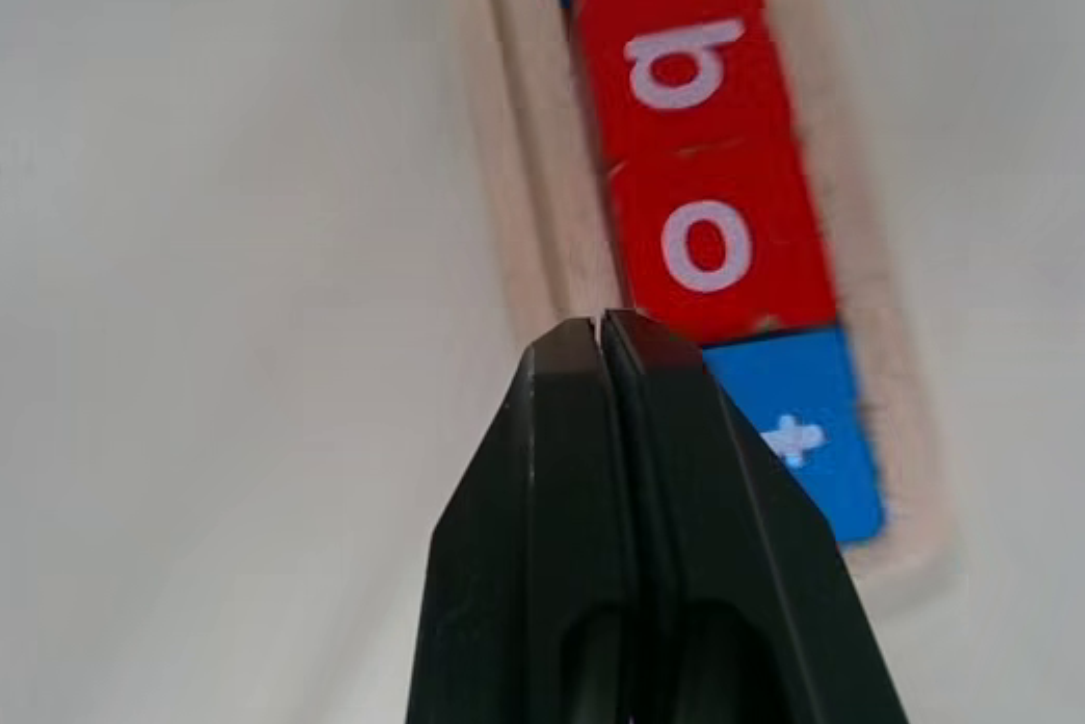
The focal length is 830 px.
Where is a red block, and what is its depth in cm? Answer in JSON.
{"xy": [724, 254], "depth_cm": 12.1}
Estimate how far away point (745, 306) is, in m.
0.120
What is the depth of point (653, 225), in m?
0.122
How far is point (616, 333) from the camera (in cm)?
8.9
